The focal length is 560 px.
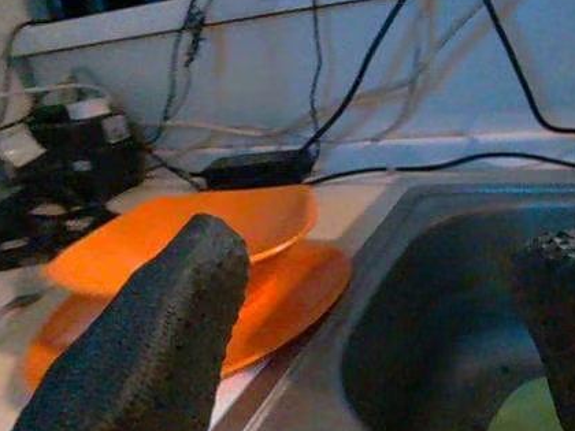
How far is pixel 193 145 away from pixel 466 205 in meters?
0.416

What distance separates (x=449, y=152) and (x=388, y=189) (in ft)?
0.305

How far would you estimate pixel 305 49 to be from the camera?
2.072 ft

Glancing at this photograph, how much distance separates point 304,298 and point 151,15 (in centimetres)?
48.5

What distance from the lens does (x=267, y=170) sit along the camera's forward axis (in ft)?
2.189

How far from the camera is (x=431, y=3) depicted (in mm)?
543

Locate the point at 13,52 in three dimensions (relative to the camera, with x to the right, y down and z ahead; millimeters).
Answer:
(-405, -242, 845)

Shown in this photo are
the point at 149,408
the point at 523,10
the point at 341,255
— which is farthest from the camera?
the point at 523,10

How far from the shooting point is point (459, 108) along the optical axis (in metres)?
0.593

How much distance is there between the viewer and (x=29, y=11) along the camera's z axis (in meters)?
0.878

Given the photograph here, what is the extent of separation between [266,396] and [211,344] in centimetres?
23.4

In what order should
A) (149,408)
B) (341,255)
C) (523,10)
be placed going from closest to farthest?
(149,408) < (341,255) < (523,10)

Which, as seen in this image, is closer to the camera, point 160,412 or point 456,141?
point 160,412

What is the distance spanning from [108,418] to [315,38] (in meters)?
0.602

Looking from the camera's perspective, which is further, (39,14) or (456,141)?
(39,14)

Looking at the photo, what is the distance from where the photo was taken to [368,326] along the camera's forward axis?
14.78 inches

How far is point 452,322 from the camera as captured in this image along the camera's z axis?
0.508 metres

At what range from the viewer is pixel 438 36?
0.559m

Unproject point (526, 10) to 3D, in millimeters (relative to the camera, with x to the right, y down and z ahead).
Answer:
(231, -200, 508)

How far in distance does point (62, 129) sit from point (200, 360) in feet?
2.341

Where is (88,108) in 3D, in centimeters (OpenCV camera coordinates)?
(-26.1, -14.0, 74.3)

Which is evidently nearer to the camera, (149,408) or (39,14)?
(149,408)

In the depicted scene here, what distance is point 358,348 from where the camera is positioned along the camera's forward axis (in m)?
0.353
